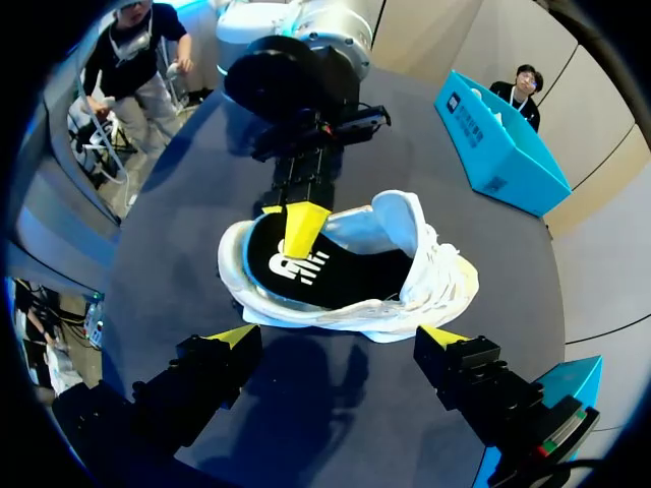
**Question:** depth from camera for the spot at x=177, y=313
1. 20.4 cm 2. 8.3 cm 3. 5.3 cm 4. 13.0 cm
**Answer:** 1

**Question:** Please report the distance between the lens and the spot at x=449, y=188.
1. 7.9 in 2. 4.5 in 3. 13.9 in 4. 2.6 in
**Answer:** 3

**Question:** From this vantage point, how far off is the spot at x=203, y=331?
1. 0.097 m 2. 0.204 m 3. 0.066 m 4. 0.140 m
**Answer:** 2

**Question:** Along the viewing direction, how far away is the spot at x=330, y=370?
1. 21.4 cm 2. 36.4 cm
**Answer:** 1

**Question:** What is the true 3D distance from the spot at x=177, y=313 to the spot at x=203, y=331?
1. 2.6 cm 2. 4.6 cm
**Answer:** 2

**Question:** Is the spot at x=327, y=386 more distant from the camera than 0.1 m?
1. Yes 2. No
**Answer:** 1

